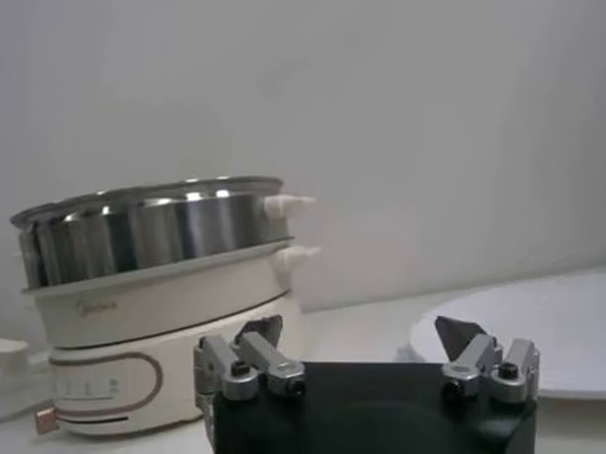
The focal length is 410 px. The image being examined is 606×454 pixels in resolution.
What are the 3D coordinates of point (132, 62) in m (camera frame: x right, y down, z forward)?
(-0.333, -0.325, 0.829)

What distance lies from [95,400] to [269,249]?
20.5 centimetres

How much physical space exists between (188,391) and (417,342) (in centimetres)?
22.0

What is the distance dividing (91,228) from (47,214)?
4.9 cm

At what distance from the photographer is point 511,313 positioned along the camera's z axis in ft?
1.568

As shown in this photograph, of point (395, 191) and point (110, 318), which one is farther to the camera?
point (395, 191)

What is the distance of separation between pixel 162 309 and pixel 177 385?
69mm

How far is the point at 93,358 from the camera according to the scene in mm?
371

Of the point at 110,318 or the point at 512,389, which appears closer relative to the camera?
the point at 512,389

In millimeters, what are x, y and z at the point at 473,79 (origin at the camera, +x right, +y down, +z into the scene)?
(302, -262, 690)

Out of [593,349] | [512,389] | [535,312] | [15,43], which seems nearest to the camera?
[512,389]

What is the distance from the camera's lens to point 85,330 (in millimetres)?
375

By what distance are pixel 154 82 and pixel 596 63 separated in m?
0.811

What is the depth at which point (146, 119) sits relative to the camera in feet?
2.738

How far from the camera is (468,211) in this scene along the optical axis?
70.6cm

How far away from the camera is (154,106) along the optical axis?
0.828 m

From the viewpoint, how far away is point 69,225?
0.370 metres

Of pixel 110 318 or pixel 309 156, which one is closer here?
pixel 110 318

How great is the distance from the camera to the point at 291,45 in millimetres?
757

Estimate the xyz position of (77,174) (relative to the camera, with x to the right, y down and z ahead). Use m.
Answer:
(-0.465, -0.109, 0.882)

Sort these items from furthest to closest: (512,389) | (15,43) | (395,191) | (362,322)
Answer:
(15,43) > (395,191) > (362,322) > (512,389)

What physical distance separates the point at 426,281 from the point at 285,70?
0.474 metres

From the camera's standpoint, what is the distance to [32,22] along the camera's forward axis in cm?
86.6
